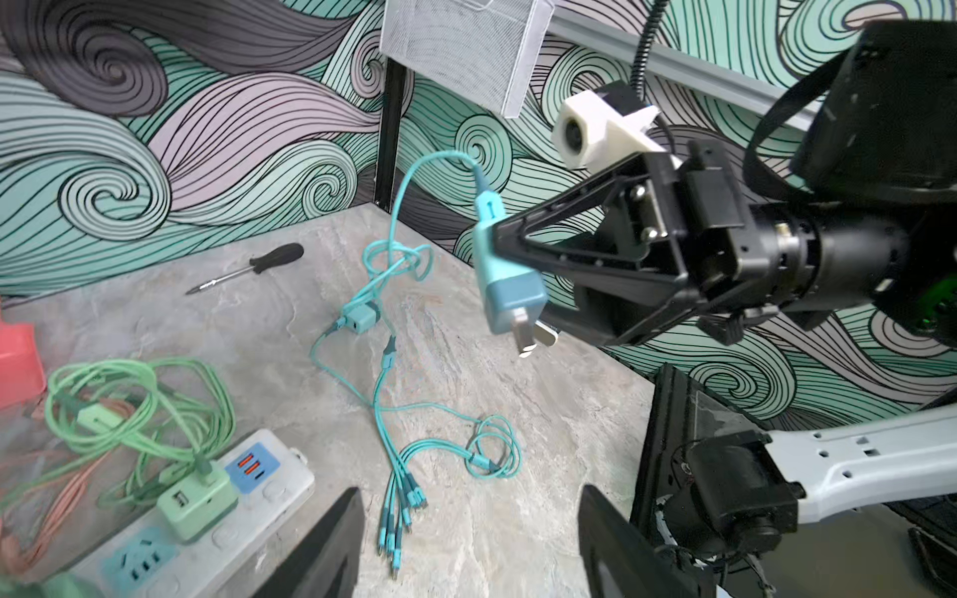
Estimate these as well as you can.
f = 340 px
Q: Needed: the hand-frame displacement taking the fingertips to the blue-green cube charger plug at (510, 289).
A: Right by 1.9 centimeters, then up by 2.6 centimeters, then forward by 7.8 centimeters
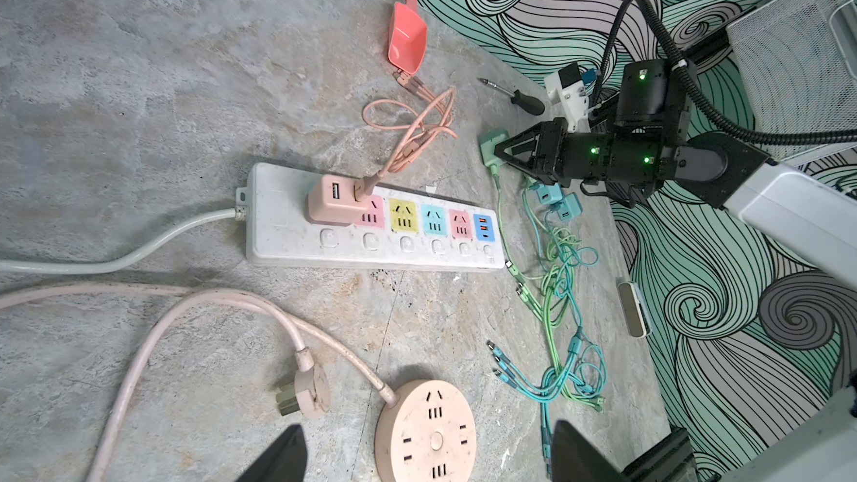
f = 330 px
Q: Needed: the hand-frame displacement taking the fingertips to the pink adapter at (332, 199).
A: Left by 7.3 centimeters, then up by 0.7 centimeters, then forward by 18.2 centimeters
